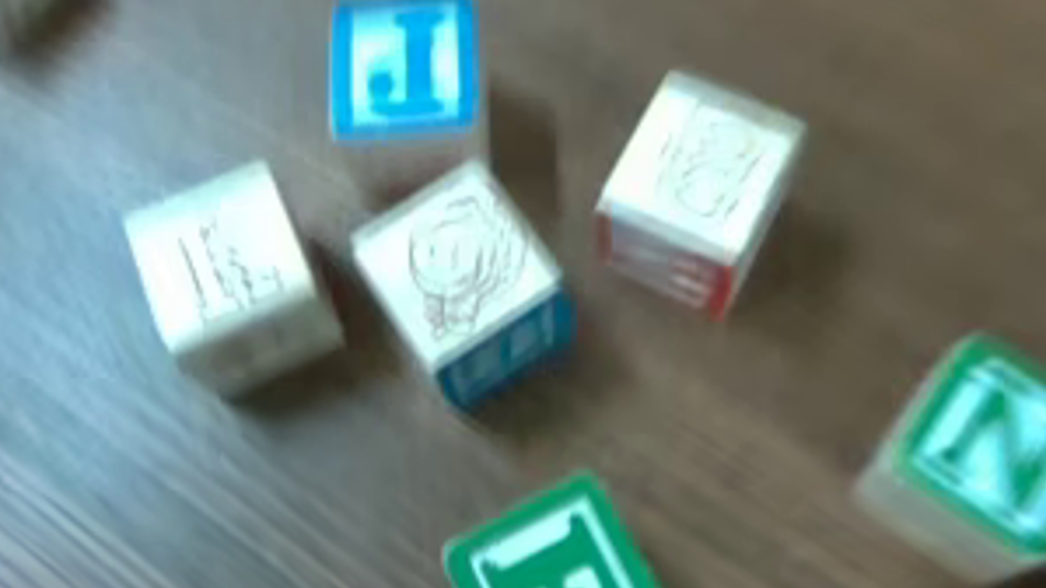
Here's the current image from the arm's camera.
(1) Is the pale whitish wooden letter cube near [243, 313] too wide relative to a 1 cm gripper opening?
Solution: Yep.
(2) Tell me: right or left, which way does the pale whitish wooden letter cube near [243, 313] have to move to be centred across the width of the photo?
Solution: Right.
